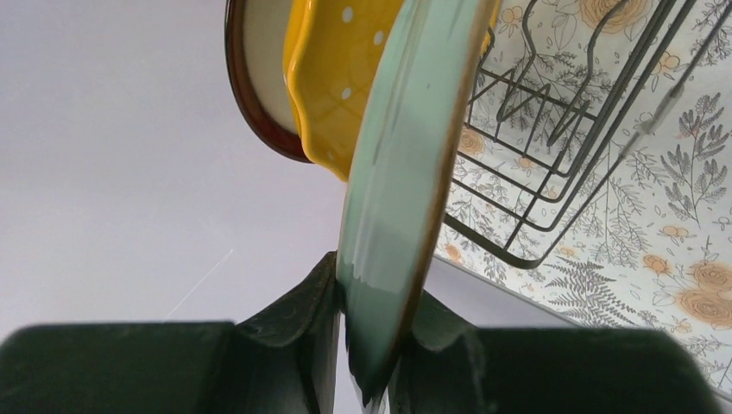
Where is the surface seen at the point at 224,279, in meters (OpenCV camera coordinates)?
(-0.205, 0.098, 0.527)

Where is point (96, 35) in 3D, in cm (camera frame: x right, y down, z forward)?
(-25.8, -16.6, 34.8)

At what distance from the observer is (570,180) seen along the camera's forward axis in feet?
1.122

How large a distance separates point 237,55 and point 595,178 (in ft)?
0.992

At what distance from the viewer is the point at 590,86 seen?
10.89 inches

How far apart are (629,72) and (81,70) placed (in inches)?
18.25

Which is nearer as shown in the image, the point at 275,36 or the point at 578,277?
the point at 275,36

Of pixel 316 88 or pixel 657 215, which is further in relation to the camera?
pixel 657 215

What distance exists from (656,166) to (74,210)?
1.744 feet

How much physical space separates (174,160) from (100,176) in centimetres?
7.5

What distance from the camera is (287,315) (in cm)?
8.1

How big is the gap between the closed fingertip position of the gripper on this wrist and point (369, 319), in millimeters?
68

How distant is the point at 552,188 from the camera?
361 mm

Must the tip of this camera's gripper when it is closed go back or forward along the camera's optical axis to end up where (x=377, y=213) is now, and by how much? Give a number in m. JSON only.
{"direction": "back", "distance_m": 0.076}

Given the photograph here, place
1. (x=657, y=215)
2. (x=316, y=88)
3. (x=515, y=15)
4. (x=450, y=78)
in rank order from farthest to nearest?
1. (x=657, y=215)
2. (x=515, y=15)
3. (x=316, y=88)
4. (x=450, y=78)

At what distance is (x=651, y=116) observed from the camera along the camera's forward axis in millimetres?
260

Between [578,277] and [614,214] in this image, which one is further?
[578,277]

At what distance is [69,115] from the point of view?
1.154ft

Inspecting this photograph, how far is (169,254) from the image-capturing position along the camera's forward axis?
0.460 m

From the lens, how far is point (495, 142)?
37.6 cm

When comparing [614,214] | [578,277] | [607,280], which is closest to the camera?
[614,214]

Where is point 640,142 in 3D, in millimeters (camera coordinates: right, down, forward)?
(206, -52, 276)

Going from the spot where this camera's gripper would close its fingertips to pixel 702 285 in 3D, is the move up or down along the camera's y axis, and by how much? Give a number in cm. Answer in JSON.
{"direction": "down", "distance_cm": 4.5}

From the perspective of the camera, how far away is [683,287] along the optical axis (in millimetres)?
331

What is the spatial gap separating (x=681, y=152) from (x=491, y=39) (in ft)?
0.537

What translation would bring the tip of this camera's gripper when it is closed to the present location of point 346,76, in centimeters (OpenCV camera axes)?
(-1.1, -10.0, 7.4)

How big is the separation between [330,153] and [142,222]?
0.310 meters
